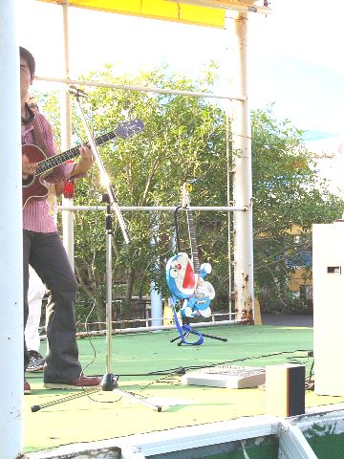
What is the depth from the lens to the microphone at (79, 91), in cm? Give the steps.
Edges: (68, 88), (88, 97)
Actual size across the line of sight: about 10.5 cm
Size in the image = sqrt((88 - 68)^2 + (97 - 88)^2) = 22 px
Focal length: about 1410 px
Distance from the camera = focal length * actual size / size in the image = 1410 * 10.5 / 22 = 673.0 cm
